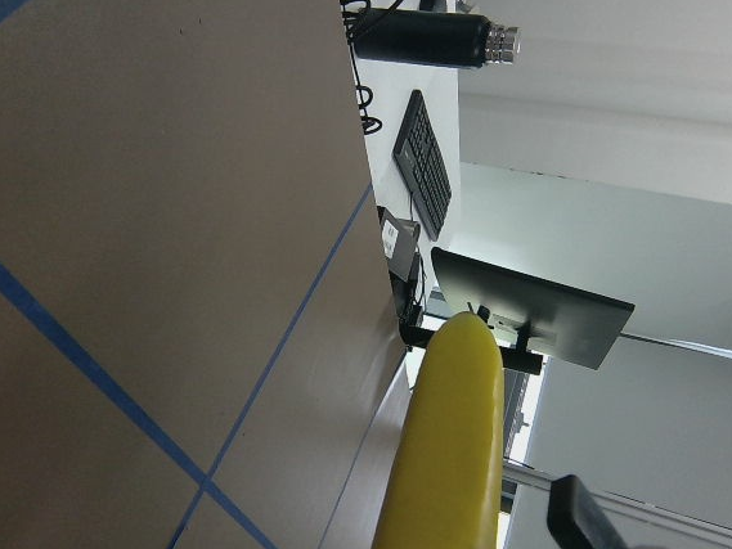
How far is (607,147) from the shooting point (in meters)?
2.290

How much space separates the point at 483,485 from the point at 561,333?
928 millimetres

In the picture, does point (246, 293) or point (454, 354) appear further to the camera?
point (246, 293)

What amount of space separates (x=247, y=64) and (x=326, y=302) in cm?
31.3

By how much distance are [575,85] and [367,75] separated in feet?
5.824

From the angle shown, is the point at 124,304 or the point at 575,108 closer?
the point at 124,304

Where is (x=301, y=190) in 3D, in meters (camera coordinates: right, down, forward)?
(-0.063, -0.082, 0.582)

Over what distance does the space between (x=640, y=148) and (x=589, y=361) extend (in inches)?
55.71

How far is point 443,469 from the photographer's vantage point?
0.212 meters

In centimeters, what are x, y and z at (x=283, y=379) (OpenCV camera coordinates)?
(-8.8, 11.2, 63.8)

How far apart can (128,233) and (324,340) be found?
37.0 centimetres

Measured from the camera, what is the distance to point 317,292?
668 mm

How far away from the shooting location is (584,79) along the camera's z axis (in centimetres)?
239.5

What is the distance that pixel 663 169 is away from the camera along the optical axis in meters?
2.198

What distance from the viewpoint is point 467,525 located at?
0.196m

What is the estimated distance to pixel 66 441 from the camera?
37.0 cm

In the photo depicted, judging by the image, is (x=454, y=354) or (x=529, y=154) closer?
(x=454, y=354)

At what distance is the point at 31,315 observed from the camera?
0.326 meters

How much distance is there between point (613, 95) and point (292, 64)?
220.2cm

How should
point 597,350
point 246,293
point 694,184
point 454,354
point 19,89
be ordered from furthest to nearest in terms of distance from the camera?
point 694,184 > point 597,350 > point 246,293 > point 19,89 > point 454,354

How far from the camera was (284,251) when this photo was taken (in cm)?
57.6

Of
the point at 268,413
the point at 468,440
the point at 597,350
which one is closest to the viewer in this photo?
the point at 468,440

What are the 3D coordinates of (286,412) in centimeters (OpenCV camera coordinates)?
(-8.8, 15.2, 66.3)
